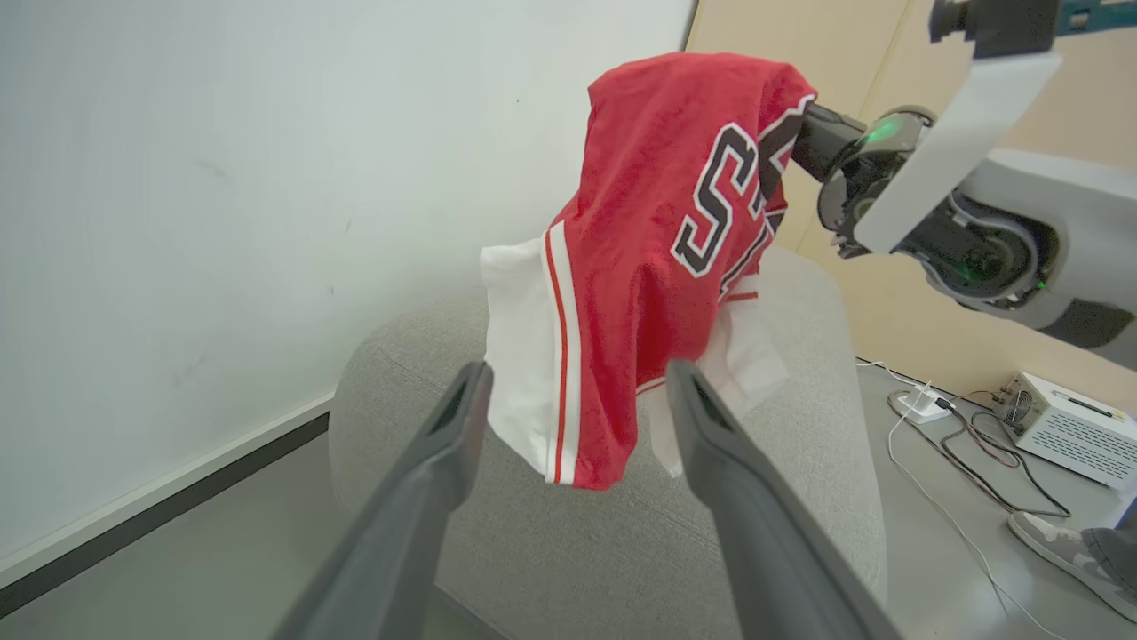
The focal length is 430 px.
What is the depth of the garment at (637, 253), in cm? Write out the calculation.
Physical span ≈ 23.4 cm
Edges: (608, 486), (663, 56)
Span in the image = √((663 - 608)² + (486 - 56)²) = 434 px
Depth = focal length × physical span / span in the image = 430 × 23.4 / 434 = 23.2 cm
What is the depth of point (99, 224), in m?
0.387
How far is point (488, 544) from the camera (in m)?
0.399
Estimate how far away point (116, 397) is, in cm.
45.5
